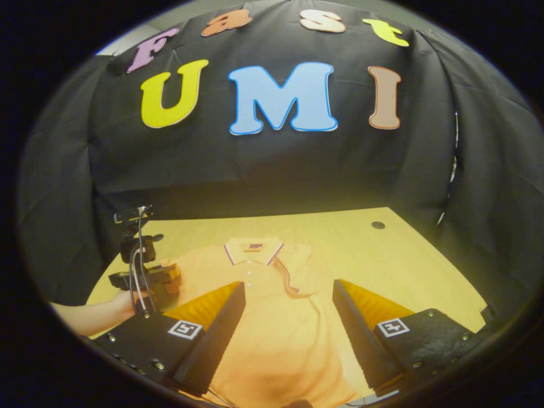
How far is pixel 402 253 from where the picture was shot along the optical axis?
1.353 ft

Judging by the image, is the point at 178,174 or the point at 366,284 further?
the point at 178,174

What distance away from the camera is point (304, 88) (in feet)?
1.524

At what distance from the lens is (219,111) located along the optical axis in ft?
1.701

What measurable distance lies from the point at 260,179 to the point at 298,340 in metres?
0.541

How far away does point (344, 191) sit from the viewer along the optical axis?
2.140ft

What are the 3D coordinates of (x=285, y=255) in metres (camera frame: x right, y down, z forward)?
(0.036, 0.159, 0.472)

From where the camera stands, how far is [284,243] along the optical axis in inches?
20.86

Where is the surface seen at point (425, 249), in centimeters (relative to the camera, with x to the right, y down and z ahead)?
(47.6, 15.8, 39.9)

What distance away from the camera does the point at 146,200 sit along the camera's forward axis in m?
0.637

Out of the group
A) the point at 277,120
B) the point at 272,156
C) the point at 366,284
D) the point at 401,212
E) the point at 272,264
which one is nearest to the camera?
the point at 366,284

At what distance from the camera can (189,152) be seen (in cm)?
57.8

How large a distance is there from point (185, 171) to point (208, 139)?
158 mm

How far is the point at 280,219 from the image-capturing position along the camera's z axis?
2.203 feet

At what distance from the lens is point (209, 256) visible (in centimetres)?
47.4

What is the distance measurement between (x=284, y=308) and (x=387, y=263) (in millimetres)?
303

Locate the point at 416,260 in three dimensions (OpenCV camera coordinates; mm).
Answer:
(401, 181, 367)

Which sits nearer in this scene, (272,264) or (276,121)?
(272,264)

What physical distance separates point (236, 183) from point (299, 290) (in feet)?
1.455

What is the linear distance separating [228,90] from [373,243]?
0.730 metres

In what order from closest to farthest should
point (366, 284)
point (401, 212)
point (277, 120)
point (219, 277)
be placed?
point (366, 284)
point (219, 277)
point (277, 120)
point (401, 212)

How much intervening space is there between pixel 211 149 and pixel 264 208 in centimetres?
31.3
